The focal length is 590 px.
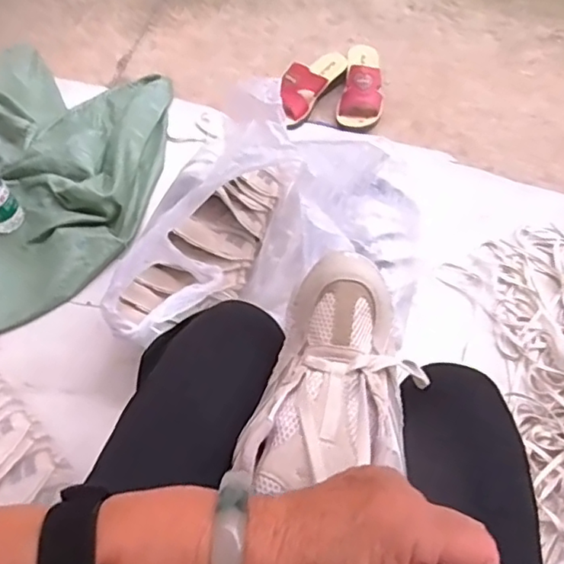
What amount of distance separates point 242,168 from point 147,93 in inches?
22.69

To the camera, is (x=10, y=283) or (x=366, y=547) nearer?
(x=366, y=547)

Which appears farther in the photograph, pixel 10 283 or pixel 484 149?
pixel 484 149

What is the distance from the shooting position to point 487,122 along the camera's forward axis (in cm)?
118.7

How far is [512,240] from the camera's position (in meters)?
1.01

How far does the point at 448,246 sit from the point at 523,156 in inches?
11.86

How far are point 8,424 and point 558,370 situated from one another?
770mm

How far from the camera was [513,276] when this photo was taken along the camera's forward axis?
0.97 m

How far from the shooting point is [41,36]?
123.9 centimetres

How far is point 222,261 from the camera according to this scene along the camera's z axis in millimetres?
862

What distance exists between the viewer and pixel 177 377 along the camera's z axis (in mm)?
487

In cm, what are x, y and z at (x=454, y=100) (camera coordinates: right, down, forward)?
(36.3, -38.2, 122.6)

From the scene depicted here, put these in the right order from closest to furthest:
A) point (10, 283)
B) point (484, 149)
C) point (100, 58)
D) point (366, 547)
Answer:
point (366, 547), point (10, 283), point (484, 149), point (100, 58)

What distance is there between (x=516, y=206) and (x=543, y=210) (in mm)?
47

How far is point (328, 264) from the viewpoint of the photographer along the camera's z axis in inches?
17.47

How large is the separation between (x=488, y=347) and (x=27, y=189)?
831mm

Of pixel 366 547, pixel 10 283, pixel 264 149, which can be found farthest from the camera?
pixel 10 283

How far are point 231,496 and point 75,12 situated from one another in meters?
1.39

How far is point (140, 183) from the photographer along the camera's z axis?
3.547ft

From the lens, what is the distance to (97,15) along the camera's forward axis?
136.8 centimetres

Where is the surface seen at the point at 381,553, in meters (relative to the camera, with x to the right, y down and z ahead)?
(0.038, 0.105, 0.227)

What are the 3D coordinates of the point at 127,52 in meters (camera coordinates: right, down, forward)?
(-0.342, -0.507, 1.292)

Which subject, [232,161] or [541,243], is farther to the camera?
[541,243]
